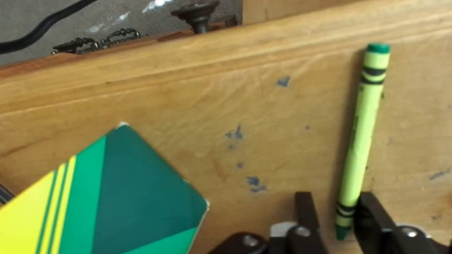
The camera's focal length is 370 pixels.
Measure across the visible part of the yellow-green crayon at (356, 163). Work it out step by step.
Physical size ~ 9.0 cm
Edge pixels: (343, 239), (379, 43)
Size in pixels = sqrt((379 - 343)**2 + (239 - 43)**2) = 199 px
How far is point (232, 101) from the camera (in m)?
0.156
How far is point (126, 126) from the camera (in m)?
0.166
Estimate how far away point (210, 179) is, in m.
0.175
